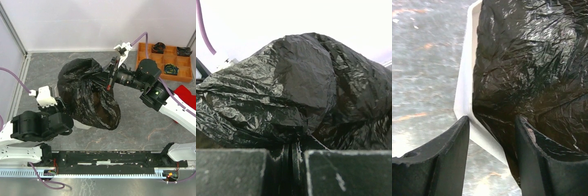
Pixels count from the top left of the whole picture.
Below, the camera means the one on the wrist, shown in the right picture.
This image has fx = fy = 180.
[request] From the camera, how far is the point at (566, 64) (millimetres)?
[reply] Roughly 192 mm.
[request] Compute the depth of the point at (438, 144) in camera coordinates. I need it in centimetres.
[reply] Roughly 8.8 cm.
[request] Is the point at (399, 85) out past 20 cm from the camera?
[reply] Yes.
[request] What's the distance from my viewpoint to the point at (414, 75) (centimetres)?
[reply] Roughly 40.4 cm.
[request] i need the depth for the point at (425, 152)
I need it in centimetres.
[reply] Roughly 7.9 cm.
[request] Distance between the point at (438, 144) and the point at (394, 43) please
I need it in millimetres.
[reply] Roughly 404 mm.
